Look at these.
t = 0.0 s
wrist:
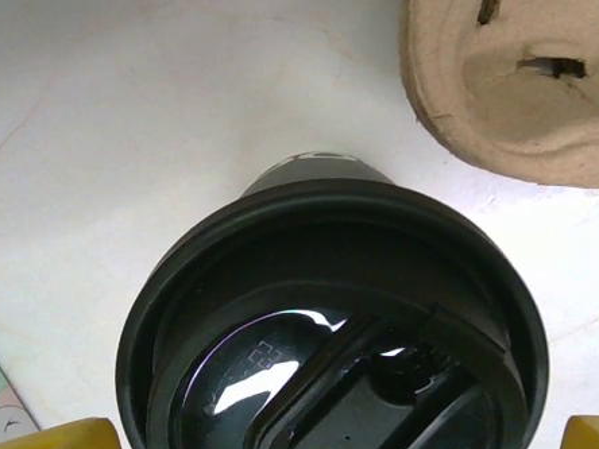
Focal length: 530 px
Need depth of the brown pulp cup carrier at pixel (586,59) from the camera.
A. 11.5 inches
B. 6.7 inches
B
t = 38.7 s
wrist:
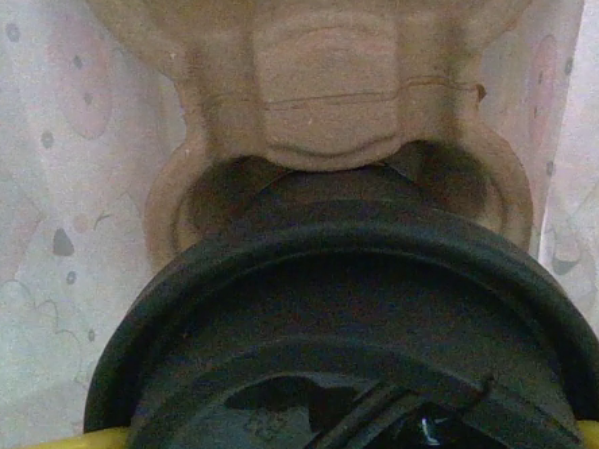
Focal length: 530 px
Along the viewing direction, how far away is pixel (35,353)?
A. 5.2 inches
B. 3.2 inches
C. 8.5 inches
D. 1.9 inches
C
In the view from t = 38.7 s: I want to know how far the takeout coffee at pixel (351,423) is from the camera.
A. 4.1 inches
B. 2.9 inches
B
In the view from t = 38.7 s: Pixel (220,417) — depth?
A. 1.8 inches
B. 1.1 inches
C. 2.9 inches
C
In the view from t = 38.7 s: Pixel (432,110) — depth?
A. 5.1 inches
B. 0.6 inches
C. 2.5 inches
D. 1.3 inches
A
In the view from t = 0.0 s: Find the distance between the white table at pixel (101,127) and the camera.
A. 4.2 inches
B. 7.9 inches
B
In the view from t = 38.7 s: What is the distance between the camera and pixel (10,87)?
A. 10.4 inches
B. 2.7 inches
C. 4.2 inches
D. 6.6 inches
D
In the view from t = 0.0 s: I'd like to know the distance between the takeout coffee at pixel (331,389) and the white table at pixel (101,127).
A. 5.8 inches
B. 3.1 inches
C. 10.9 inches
A
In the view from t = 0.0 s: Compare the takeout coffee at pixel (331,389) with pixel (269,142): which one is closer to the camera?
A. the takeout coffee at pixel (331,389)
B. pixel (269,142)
A
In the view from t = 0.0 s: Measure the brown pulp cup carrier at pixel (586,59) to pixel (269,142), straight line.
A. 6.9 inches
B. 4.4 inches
B
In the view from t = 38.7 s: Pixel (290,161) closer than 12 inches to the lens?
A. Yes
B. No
A
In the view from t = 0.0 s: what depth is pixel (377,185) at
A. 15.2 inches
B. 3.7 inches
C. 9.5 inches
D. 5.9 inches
B
